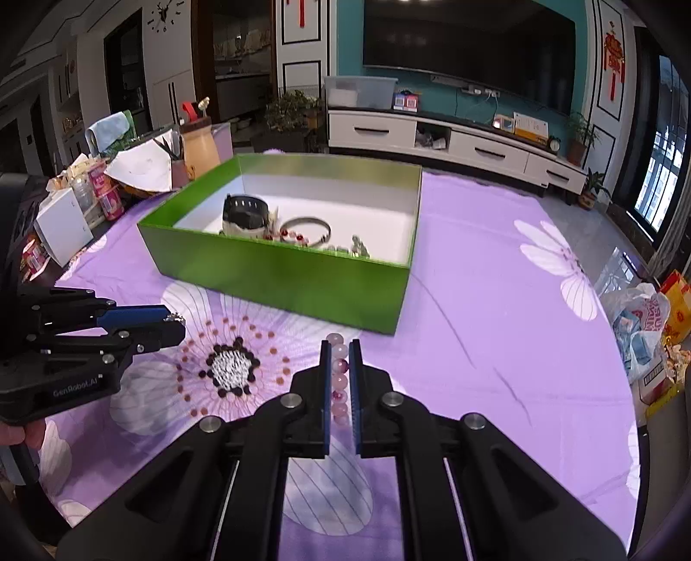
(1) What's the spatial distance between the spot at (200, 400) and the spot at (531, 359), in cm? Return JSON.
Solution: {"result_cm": 28.1}
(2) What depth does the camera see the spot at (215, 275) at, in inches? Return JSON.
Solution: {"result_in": 9.0}
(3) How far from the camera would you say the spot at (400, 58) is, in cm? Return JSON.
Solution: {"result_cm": 137.6}
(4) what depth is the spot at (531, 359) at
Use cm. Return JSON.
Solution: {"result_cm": 18.7}
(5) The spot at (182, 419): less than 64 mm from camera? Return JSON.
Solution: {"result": false}
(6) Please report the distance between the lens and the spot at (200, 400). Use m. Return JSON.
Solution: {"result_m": 0.167}
